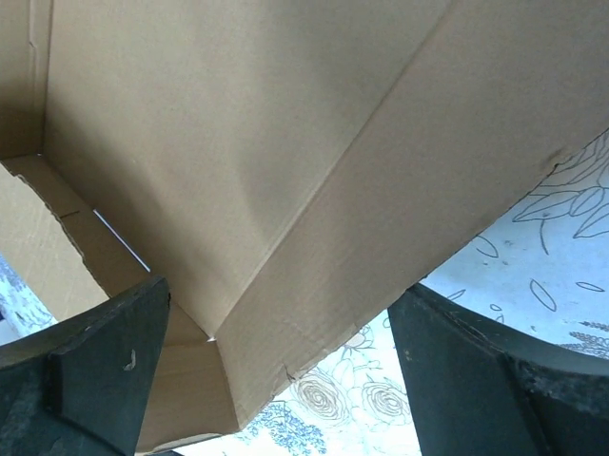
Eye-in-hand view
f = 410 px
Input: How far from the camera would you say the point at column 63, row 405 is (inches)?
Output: Approximately 2.9 inches
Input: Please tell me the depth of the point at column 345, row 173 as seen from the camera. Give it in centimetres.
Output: Approximately 15.4 centimetres
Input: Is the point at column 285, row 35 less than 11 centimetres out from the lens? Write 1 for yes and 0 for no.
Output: 0
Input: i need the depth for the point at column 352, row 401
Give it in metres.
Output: Approximately 0.214 metres
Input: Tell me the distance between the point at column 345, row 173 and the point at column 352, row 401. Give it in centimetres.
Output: Approximately 12.6 centimetres
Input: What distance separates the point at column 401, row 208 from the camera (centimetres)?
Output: Approximately 13.6 centimetres
